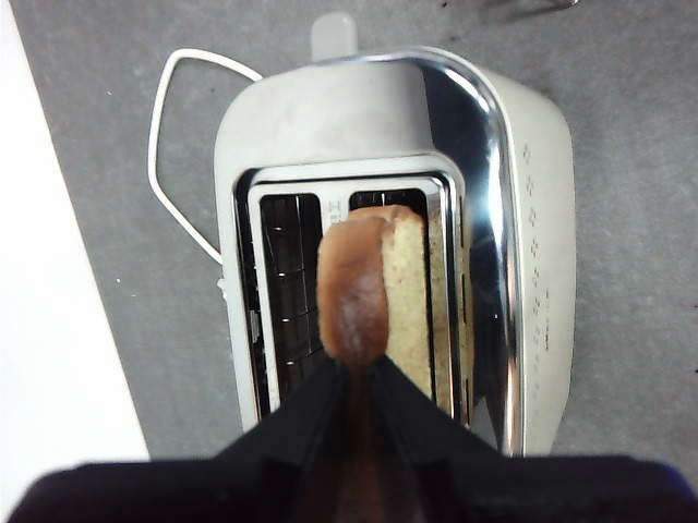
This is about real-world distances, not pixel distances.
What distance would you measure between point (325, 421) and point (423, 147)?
0.130 m

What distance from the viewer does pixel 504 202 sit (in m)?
0.188

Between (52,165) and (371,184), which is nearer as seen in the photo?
(371,184)

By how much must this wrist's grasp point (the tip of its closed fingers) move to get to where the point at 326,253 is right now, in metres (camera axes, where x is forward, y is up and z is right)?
(-0.006, 0.029, -0.008)

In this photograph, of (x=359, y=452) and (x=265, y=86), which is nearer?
(x=359, y=452)

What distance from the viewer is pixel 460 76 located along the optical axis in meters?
0.187

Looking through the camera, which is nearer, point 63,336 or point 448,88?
point 448,88

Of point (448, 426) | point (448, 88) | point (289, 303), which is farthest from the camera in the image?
point (289, 303)

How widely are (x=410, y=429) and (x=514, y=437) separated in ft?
0.453

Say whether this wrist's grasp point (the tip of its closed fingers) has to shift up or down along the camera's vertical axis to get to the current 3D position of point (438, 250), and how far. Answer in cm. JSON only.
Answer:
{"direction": "up", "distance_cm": 3.2}

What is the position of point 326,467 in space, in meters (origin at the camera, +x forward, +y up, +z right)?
(0.094, -0.039, -0.006)

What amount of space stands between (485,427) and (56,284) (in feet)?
1.863

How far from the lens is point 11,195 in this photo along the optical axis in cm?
56.5

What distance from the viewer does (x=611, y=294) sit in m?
0.341

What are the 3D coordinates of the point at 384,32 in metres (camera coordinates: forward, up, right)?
(0.382, 0.177, 0.021)

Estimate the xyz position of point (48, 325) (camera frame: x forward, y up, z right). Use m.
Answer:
(0.581, -0.074, -0.360)

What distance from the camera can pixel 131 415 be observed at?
0.654 metres

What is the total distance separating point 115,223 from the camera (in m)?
0.588

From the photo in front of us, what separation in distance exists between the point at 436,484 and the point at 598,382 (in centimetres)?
34.6

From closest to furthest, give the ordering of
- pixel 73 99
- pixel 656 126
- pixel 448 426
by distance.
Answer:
pixel 448 426
pixel 656 126
pixel 73 99

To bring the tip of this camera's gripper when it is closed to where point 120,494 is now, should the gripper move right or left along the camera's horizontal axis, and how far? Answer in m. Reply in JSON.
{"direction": "left", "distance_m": 0.025}

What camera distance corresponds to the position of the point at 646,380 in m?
0.342

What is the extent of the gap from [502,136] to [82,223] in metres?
0.587

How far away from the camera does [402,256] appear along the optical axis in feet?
0.617

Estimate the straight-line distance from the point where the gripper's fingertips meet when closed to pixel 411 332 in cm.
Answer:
6.9

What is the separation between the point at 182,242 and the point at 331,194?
1.202ft

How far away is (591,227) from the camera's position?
0.336 meters
